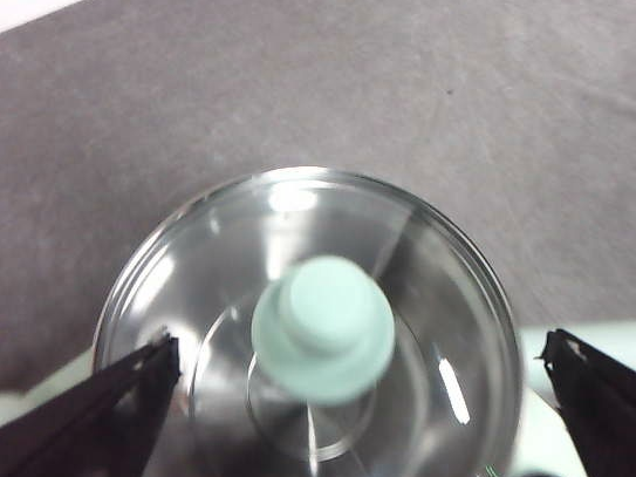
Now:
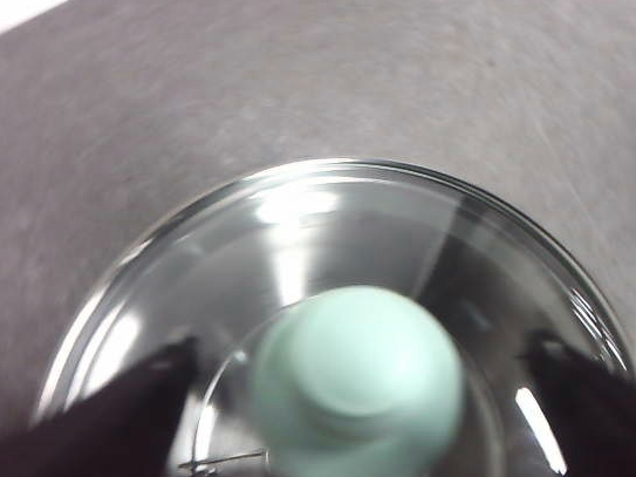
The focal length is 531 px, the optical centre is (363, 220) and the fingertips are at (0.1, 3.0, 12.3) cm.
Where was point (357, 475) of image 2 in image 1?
[322, 381]
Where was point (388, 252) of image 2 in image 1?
[351, 241]
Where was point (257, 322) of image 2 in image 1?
[247, 289]
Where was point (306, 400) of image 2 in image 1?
[291, 323]
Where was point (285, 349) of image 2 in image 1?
[278, 294]
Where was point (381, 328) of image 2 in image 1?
[344, 285]
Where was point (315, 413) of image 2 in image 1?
[297, 332]
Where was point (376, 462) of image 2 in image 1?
[336, 372]
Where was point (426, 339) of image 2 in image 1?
[374, 297]
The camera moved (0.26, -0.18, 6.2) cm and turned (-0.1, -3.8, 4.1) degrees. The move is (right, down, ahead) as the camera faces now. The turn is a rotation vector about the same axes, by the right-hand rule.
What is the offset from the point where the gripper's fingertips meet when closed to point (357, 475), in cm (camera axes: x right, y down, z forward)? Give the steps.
Match in image 1: (322, 381)
Lens distortion: small
Without the rotation = (322, 381) rotated by (0.1, 3.8, -4.1) degrees = (369, 381)
Disparity in y = 381 - 475 = -94 px
Pixels from centre = 381 - 220 = 161 px
Depth = (focal length · move down - pixels from centre · move ahead) / disparity = (531 · (-0.18) - 161 · 6.2) / (-94) = (-95.58 - 998.2) / (-94) = -1093.78 / (-94) = 11.6 cm
Right of the camera = (x - centre x) · depth / focal length = (357 - 363) · 11.6 / 531 = -0.1 cm
Down from the camera = (y - centre y) · depth / focal length = (475 - 220) · 11.6 / 531 = 5.6 cm
Offset = (right, down, depth) - fingertips = (-0.1, 5.6, 11.6) - (0.1, 3.0, 12.3) = (-0.2, 2.6, -0.7) cm
Between the fingers? no
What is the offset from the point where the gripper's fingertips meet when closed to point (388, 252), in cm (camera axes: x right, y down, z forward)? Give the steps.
Match in image 1: (351, 241)
Lens distortion: small, but the shift is too small to rely on once the turn is undone
Depth ≈ 18.6 cm
Right of the camera = (x - centre x) · depth / focal length = (388 - 363) · 18.6 / 531 = 0.9 cm
Down from the camera = (y - centre y) · depth / focal length = (252 - 220) · 18.6 / 531 = 1.1 cm
Offset = (right, down, depth) - fingertips = (0.9, 1.1, 18.6) - (0.1, 3.0, 12.3) = (0.8, -1.9, 6.3) cm
Between the fingers? no
